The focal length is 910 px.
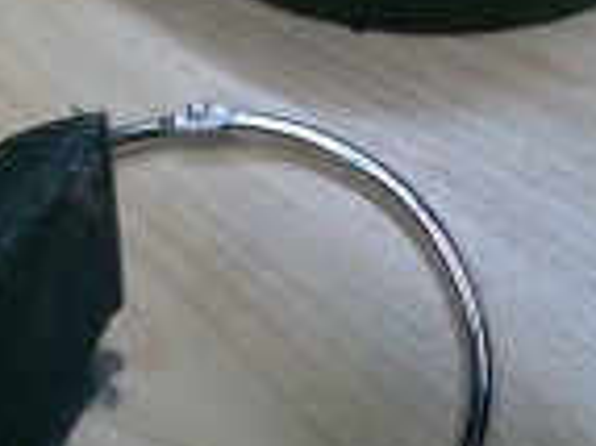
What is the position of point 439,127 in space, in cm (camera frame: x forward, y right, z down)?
(15.8, 2.5, -1.7)

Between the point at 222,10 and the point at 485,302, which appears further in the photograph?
the point at 222,10

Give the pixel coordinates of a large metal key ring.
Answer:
(402, 343)

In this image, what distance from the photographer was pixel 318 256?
150 mm

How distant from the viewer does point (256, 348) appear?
0.476 feet

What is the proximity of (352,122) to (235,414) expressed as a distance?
0.174 feet

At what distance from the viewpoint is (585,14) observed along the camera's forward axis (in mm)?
165

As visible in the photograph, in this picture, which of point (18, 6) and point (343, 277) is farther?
point (18, 6)

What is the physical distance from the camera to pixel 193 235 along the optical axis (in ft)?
0.501

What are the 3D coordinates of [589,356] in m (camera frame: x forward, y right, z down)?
(0.141, 0.046, 0.021)

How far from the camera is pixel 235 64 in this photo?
16.5 cm

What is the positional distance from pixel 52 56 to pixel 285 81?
43 millimetres

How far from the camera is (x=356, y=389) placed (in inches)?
5.58

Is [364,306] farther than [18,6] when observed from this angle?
No

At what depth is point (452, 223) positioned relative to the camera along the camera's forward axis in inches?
5.93

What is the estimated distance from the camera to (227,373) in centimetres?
14.4

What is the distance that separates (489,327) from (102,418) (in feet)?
0.200
